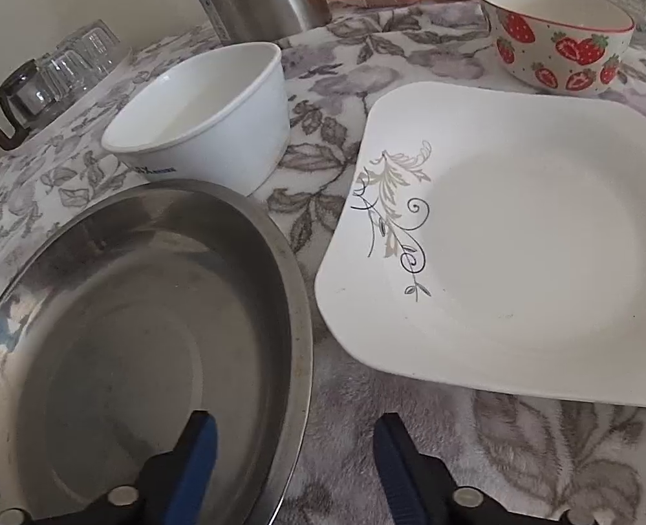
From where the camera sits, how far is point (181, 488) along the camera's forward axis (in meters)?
0.073

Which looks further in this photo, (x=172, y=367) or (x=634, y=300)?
(x=172, y=367)

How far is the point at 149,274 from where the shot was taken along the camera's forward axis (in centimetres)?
21.2

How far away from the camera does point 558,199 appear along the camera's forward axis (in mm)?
165

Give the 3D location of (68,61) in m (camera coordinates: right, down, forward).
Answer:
(-0.348, -0.304, 0.429)

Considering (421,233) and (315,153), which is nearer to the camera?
(421,233)

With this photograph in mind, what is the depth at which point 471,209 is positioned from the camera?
0.572ft

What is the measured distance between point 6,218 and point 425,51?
0.458 metres

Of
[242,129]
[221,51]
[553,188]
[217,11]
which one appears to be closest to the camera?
[553,188]

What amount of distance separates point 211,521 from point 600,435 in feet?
0.491

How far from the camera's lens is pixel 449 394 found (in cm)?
13.3

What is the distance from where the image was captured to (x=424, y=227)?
0.574 feet

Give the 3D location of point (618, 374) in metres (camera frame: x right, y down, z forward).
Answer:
(0.100, 0.032, 0.102)

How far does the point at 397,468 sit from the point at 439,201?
129mm

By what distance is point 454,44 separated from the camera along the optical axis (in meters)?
0.283

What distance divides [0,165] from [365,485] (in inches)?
28.95

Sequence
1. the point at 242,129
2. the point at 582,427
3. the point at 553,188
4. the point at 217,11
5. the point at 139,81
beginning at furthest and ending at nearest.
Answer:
1. the point at 139,81
2. the point at 217,11
3. the point at 242,129
4. the point at 553,188
5. the point at 582,427

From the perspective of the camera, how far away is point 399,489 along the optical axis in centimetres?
8.3

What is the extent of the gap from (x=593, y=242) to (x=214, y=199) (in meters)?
0.176

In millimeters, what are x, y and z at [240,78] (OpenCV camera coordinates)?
(-52, -125, 244)

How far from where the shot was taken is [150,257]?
220 millimetres

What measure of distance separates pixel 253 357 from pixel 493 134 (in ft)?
0.544

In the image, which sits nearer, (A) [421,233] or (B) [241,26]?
(A) [421,233]
